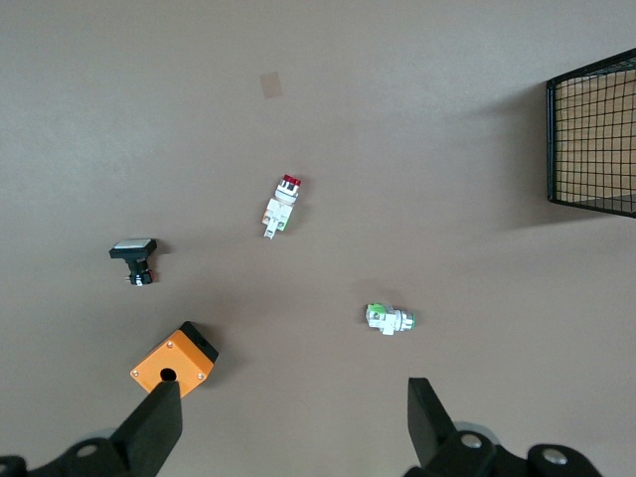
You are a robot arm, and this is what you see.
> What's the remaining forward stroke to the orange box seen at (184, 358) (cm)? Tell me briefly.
Looks like 32.2 cm.
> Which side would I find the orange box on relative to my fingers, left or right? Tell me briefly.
Should be left.
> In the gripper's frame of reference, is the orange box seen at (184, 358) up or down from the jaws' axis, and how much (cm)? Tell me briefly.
You'd move 11.6 cm down.
